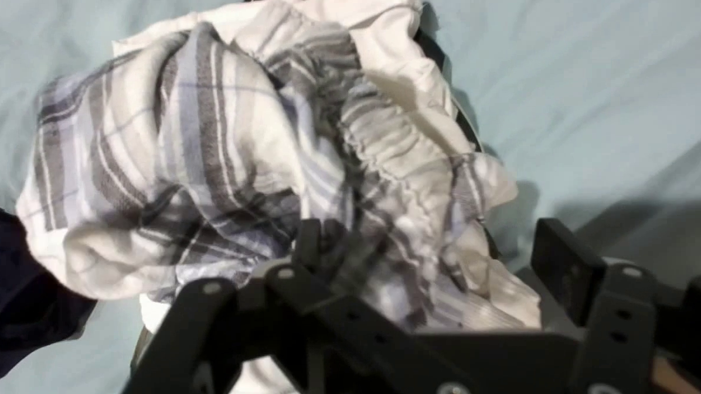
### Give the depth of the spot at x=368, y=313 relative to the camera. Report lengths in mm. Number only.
93

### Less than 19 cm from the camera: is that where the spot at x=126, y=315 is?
No.

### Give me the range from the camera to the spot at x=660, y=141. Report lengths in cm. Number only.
34.7

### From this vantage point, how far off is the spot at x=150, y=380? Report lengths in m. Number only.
0.080

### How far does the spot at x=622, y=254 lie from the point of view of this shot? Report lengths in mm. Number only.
358

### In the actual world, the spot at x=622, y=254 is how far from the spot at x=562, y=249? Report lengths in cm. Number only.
27.0

